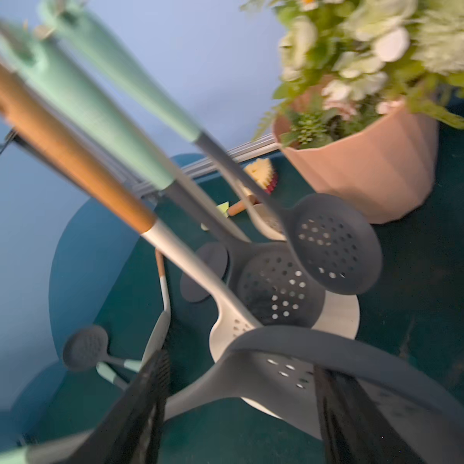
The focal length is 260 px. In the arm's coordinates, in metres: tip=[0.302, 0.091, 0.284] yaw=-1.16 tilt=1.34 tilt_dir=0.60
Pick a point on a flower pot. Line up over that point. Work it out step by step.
Flower pot: pixel (375, 168)
Going straight down, the gripper lands at: (422, 456)
Gap right in the image ≈ 0.082 m, ignoring height (the point only appears left of the landing spot because of the viewpoint)
Gap up in the image ≈ 0.228 m
Image right, in the arm's axes = (cos(yaw), sin(yaw)) = (cos(-1.16), sin(-1.16)) = (0.399, -0.917)
Image up, in the arm's axes = (-sin(yaw), cos(yaw)) = (0.917, 0.399)
Move = gap right × image right + gap up × image up = 0.082 × (0.399, -0.917) + 0.228 × (0.917, 0.399) = (0.242, 0.016) m
New position = tip + move = (0.302, 0.091) + (0.242, 0.016) = (0.544, 0.107) m
Length of the move = √(0.242² + 0.016²) = 0.243 m
Lined up before moving (within 0.02 m)? 0.243 ≥ 0.02, so no
